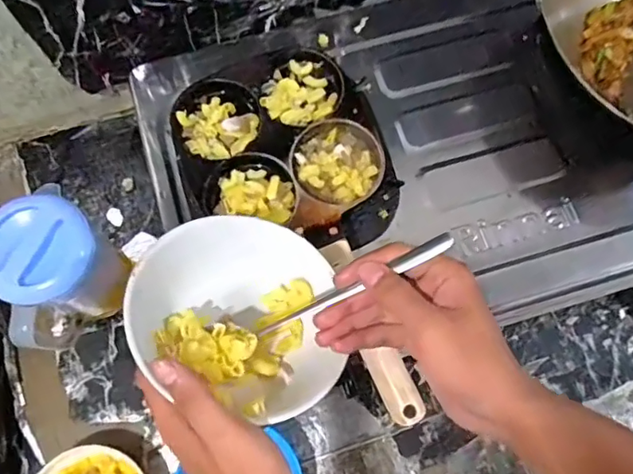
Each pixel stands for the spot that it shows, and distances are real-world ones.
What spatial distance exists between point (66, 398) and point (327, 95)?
1.509 ft

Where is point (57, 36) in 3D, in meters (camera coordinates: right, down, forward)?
(-0.269, -0.208, 0.568)

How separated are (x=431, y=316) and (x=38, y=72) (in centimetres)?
53.5

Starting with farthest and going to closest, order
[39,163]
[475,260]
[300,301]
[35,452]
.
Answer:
[39,163] > [35,452] > [475,260] > [300,301]

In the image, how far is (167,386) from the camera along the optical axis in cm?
32.6

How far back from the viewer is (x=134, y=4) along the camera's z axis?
0.561m

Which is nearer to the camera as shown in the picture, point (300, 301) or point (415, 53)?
point (300, 301)

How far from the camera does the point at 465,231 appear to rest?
565 millimetres

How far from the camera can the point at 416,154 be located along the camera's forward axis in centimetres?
58.6

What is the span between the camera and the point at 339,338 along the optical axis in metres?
0.365

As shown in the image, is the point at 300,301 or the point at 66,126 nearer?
the point at 300,301

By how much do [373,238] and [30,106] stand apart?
1.455 ft

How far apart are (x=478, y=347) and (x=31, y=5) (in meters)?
0.512

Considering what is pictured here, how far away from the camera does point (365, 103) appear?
0.601 m

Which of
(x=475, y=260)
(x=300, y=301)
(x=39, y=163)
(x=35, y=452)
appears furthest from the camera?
(x=39, y=163)

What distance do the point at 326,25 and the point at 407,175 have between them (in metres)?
0.242

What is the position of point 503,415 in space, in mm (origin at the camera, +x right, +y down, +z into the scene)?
(108, 103, 318)

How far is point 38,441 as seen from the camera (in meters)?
0.626

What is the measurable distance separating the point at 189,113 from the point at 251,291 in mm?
227

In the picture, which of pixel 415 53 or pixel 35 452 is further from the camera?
pixel 415 53

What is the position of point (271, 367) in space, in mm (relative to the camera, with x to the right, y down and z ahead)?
(-32, 94, 395)

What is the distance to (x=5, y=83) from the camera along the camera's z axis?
2.009 ft

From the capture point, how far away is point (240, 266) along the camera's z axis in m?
0.430
